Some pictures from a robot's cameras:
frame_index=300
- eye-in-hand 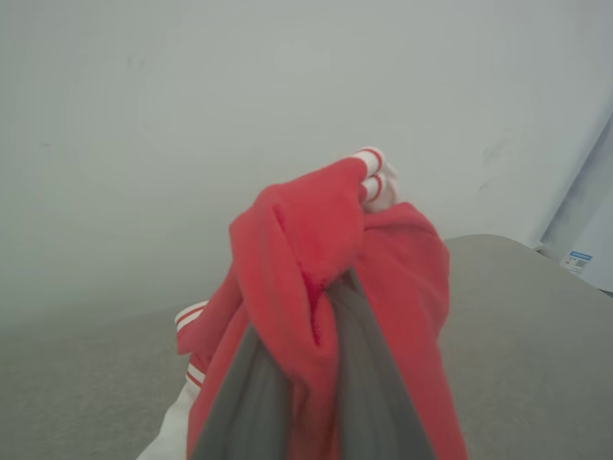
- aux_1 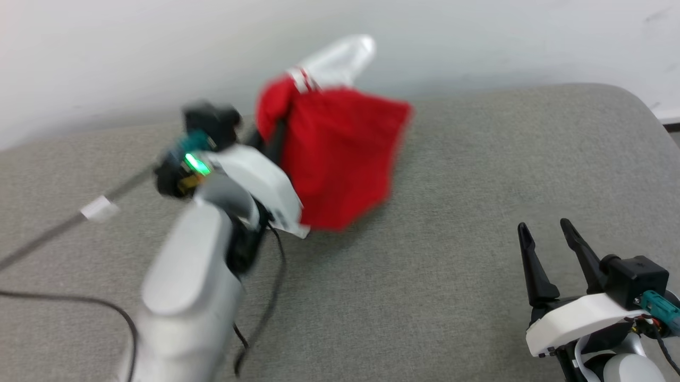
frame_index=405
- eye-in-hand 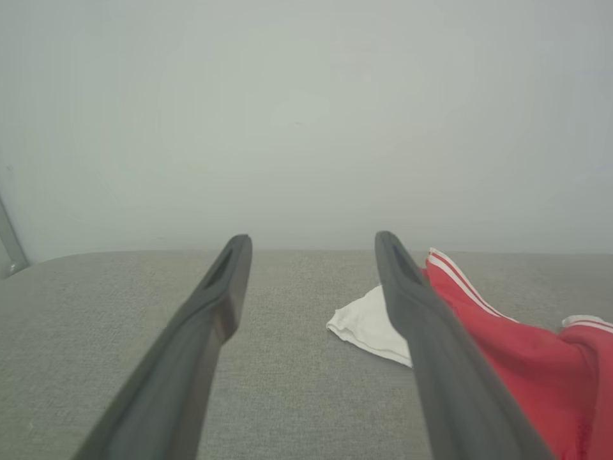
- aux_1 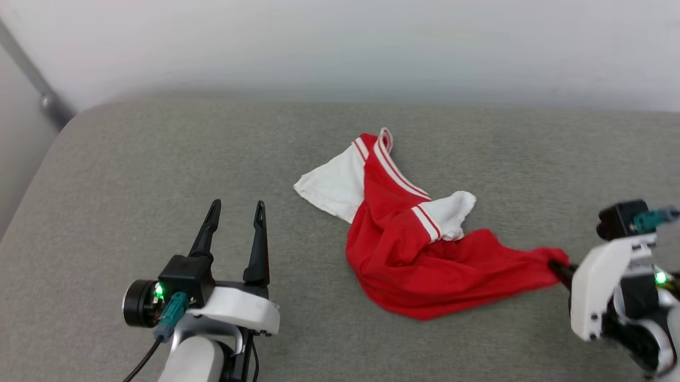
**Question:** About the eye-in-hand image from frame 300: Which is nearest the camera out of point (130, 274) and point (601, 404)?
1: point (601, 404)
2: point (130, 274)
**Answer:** 1

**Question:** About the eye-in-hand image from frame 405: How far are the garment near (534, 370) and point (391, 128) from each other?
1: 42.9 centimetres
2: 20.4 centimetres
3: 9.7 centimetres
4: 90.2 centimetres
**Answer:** 1

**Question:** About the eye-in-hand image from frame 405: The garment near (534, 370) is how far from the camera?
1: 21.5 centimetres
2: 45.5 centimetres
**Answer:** 1

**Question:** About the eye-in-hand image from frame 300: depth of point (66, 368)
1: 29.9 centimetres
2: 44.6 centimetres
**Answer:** 1

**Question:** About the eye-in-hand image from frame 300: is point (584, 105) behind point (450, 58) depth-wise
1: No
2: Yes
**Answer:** 2

